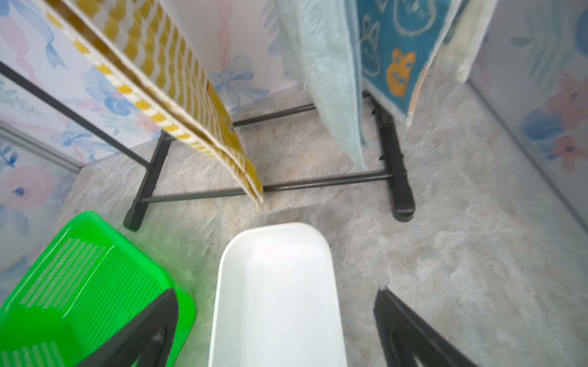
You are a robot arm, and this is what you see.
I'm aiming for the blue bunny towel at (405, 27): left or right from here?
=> right
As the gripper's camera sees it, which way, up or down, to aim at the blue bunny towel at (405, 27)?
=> up
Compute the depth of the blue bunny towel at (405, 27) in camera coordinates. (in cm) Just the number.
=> 19.7
